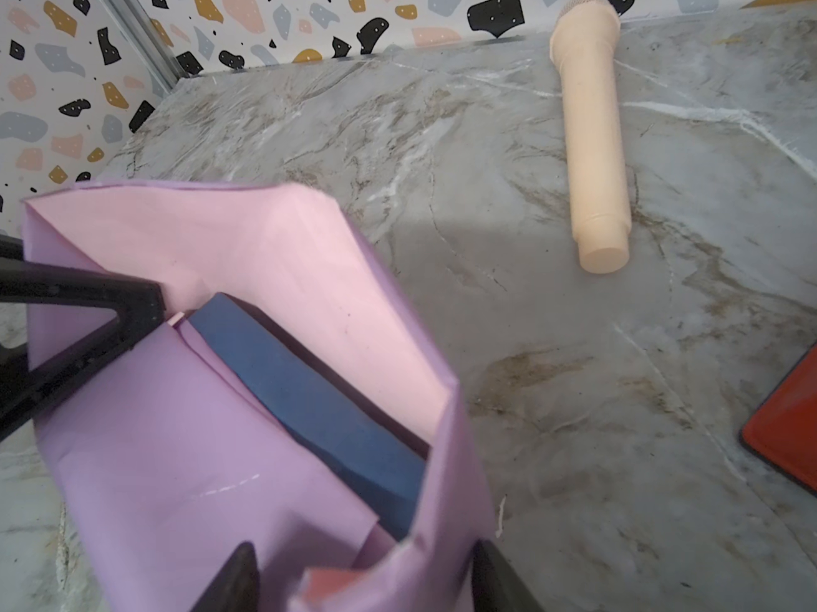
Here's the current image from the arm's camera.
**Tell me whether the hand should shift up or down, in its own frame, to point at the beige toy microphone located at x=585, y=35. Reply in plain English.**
It's up in the gripper's frame.

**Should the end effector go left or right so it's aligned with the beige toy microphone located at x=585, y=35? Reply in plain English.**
Right, I think.

